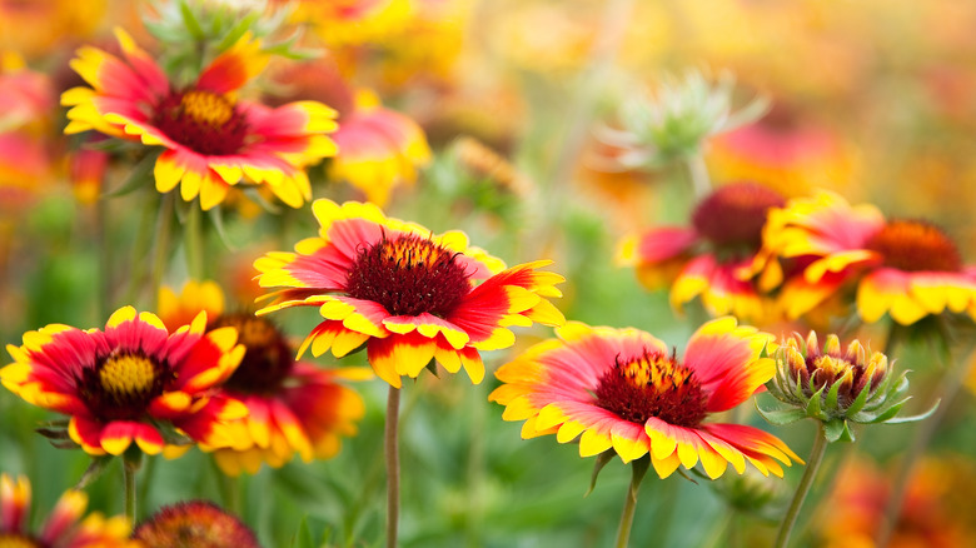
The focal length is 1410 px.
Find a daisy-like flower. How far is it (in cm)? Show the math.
Location: (404, 292)
Opposite edges: (254, 264), (562, 322)
Span in the image = √((562 − 254)² + (322 − 264)²) = 313 px
Real span ≈ 6.6 cm
Distance = focal length × real span / span in the image = 1410 × 6.6 / 313 = 29.7 cm
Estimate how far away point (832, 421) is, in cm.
28.9
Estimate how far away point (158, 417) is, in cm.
28.7
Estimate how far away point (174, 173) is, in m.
0.315
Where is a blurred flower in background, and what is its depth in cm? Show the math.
Location: (202, 123)
Opposite edges: (71, 65), (334, 153)
Span in the image = √((334 − 71)² + (153 − 65)²) = 277 px
Real span ≈ 6.6 cm
Distance = focal length × real span / span in the image = 1410 × 6.6 / 277 = 33.6 cm
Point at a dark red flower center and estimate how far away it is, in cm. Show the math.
Location: (409, 277)
Opposite edges: (349, 269), (469, 283)
Span in the image = √((469 − 349)² + (283 − 269)²) = 121 px
Real span ≈ 2.6 cm
Distance = focal length × real span / span in the image = 1410 × 2.6 / 121 = 30.3 cm
